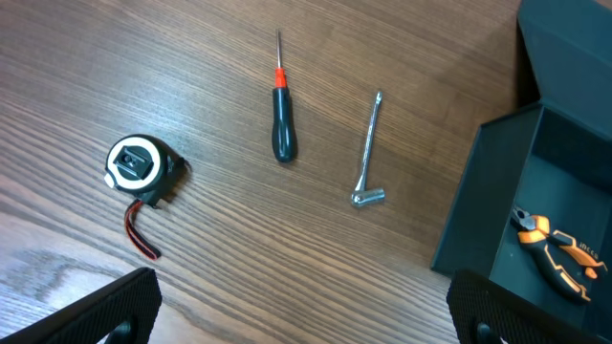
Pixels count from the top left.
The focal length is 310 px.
Estimate depth: the spot at pixel (437, 70). (in centimetres)

~36.4 cm

I'd like the distance from the camera to the spot at pixel (453, 190). (in centimetres)

~34.8 cm

When you look at this photo, can you tell me which of the two, the spot at pixel (97, 107) or the spot at pixel (372, 51), is positioned farther away from the camera that took it?

The spot at pixel (372, 51)

The spot at pixel (299, 240) — depth, in centimetres?

~31.5 cm

From this vantage point, how far off is the spot at pixel (278, 196), in centimetres?

~31.7 cm

